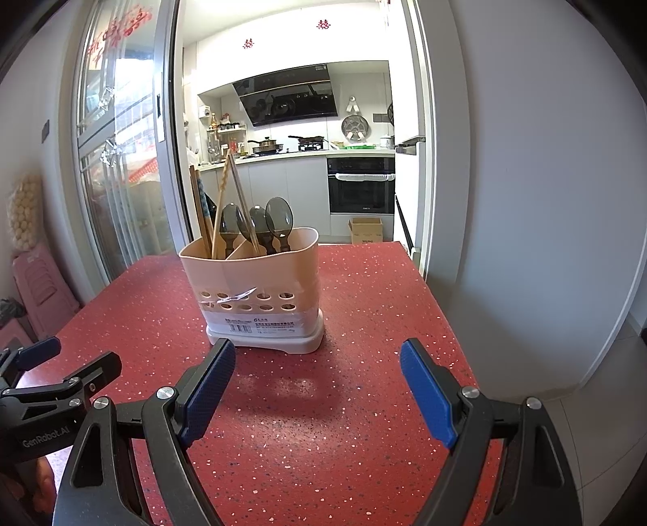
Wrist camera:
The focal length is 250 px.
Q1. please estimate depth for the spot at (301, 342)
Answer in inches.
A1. 11.1 in

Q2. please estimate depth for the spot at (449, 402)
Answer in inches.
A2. 2.6 in

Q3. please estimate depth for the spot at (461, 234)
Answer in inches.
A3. 16.1 in

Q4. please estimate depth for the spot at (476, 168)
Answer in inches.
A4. 13.6 in

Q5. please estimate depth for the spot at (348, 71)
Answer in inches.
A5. 66.9 in

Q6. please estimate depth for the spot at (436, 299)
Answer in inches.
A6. 19.1 in

